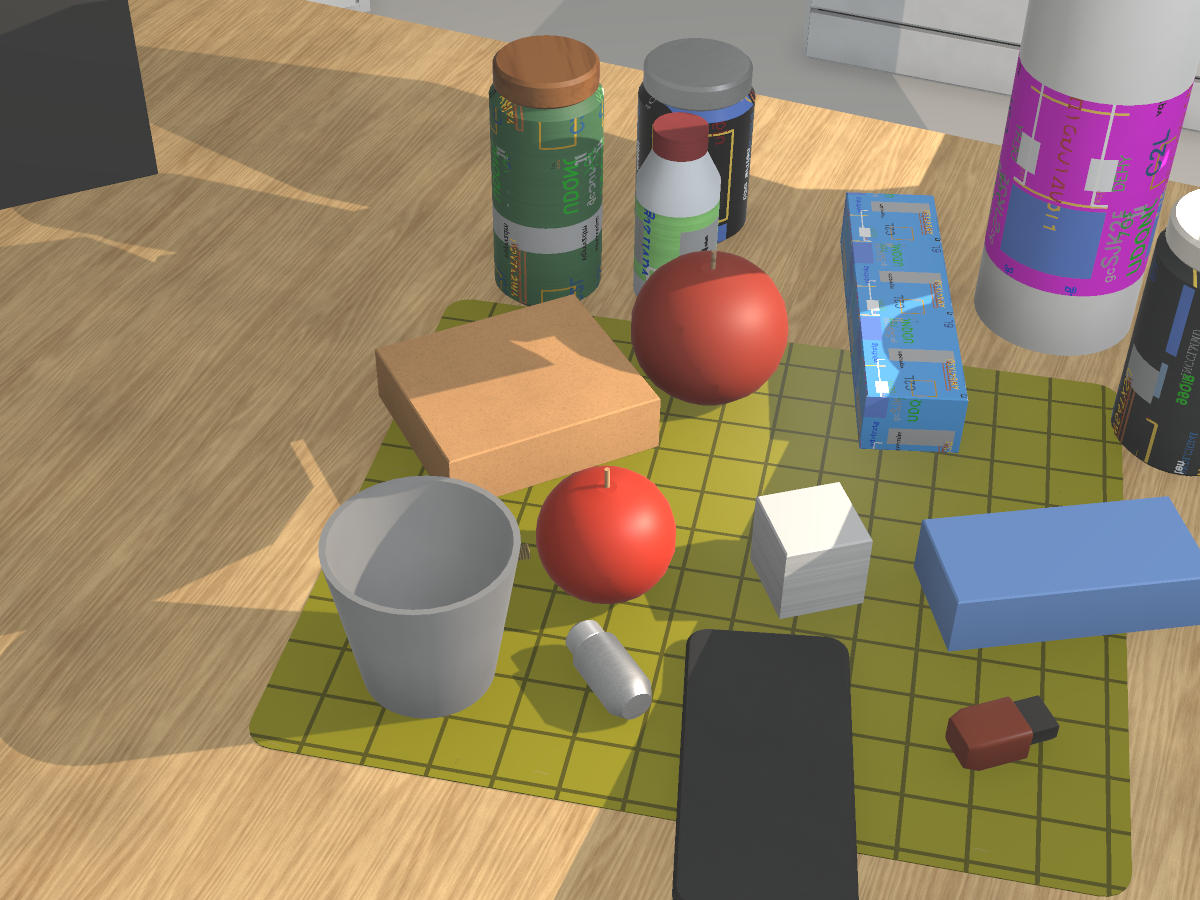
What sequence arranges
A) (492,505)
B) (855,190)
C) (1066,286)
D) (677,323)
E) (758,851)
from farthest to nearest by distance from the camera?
(855,190) → (1066,286) → (677,323) → (492,505) → (758,851)

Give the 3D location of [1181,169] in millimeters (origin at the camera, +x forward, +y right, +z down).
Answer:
(2388, 792, -382)

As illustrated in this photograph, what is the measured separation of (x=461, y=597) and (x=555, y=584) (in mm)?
53

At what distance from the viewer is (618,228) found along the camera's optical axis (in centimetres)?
105.4

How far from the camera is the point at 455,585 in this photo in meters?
0.788

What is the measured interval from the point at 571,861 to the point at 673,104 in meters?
0.453

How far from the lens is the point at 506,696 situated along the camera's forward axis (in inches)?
30.32

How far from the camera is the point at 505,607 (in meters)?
0.739

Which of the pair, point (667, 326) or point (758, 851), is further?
point (667, 326)

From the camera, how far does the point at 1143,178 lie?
895mm

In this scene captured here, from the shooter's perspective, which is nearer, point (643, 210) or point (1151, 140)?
point (1151, 140)

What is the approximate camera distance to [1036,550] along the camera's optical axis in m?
0.798

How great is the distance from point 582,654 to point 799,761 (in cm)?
10.5

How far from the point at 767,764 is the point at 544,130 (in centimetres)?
35.9

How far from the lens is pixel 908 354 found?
903mm

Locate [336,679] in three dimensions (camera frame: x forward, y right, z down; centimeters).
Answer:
(77.6, -11.7, 10.2)

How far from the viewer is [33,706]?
763mm
